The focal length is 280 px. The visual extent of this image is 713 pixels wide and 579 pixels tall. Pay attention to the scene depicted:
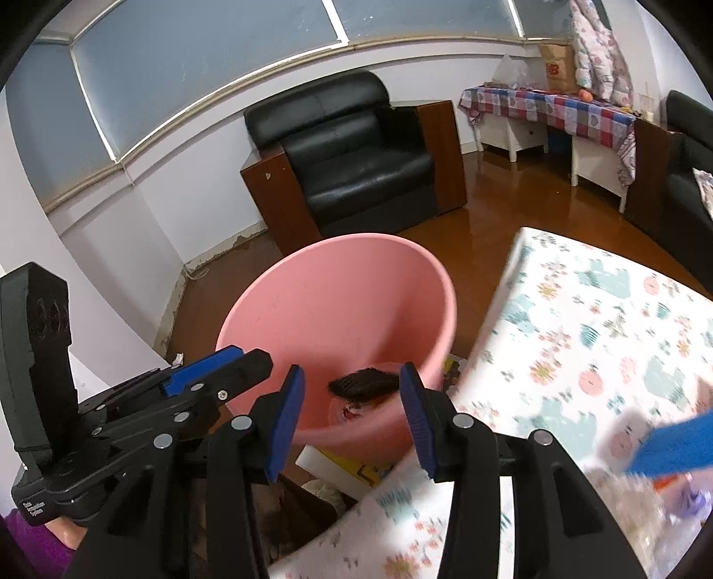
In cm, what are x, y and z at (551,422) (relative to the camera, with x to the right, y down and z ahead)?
(14.0, 8.5, 14.4)

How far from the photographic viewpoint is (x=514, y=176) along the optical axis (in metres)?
1.378

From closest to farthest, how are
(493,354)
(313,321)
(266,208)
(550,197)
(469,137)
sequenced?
(493,354) < (313,321) < (266,208) < (550,197) < (469,137)

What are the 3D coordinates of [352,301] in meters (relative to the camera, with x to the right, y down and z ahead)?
(-0.002, 0.000, 0.359)

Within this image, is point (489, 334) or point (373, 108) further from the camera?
point (373, 108)

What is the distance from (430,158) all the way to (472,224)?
36.3 centimetres

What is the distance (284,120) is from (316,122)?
17.7 cm

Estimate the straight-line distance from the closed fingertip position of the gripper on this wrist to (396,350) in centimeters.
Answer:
27.9

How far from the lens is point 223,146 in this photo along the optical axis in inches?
53.92

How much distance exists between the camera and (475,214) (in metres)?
1.204

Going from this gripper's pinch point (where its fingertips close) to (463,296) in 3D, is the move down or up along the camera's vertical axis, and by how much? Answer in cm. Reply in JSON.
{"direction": "up", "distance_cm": 5.4}

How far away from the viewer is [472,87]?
1477mm

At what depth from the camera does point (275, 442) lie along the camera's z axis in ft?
0.242

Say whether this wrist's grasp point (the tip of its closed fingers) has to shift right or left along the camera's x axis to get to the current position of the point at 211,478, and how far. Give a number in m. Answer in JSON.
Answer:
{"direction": "left", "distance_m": 0.036}

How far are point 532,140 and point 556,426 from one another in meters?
2.178

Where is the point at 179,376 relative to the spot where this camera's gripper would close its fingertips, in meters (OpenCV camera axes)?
(-0.109, 0.010, 0.013)

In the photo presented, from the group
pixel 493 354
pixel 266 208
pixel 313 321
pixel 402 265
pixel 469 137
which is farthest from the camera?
pixel 469 137

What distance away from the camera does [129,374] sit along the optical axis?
0.718 m

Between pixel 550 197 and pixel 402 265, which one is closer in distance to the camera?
pixel 402 265

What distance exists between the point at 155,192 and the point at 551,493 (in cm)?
207.4

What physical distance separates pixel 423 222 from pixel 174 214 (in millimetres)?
1605

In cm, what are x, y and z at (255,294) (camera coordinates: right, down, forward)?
(-11.1, -0.8, 29.9)

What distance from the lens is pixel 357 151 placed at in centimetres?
127.7

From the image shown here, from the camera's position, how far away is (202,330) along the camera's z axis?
1.249 metres

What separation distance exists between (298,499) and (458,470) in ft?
1.190

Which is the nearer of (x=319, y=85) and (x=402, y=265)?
(x=402, y=265)

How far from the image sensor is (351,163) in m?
1.143
